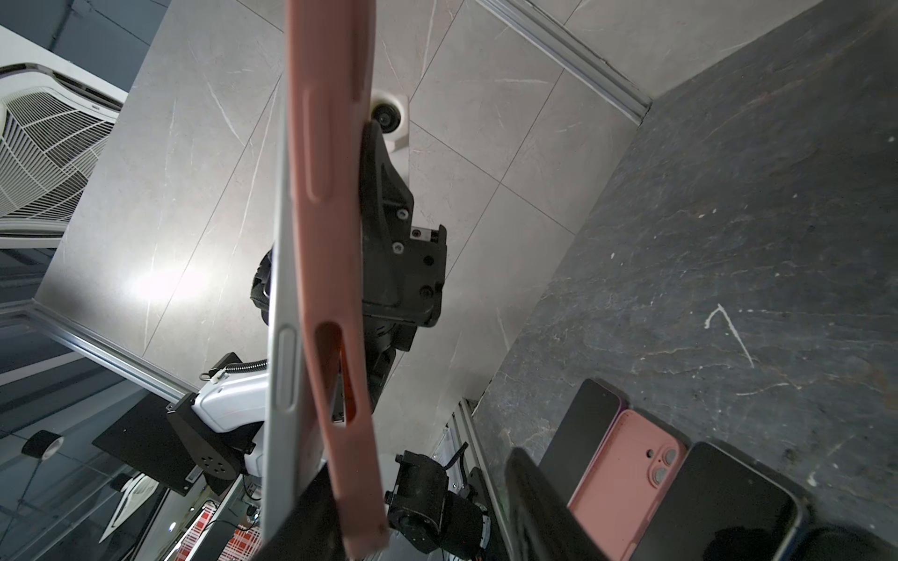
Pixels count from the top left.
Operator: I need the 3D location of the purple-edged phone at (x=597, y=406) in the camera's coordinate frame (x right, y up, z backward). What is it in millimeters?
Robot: (193, -135, -362)
